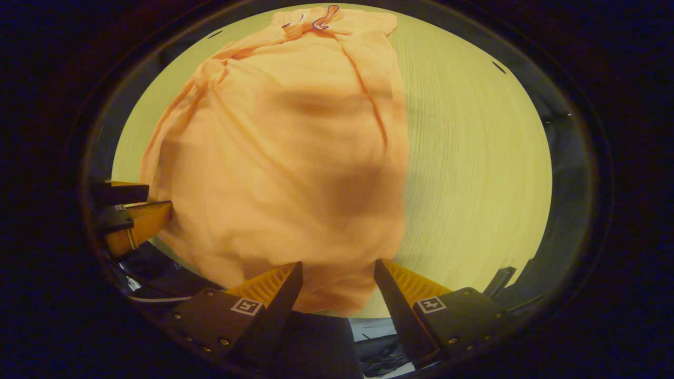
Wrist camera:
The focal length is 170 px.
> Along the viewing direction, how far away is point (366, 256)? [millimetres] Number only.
128
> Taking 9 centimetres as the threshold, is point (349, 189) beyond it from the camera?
Yes.
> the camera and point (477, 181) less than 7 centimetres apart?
No.
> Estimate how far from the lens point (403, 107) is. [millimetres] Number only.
127
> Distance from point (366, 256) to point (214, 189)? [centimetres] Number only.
15.0
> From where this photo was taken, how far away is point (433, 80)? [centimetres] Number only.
12.8
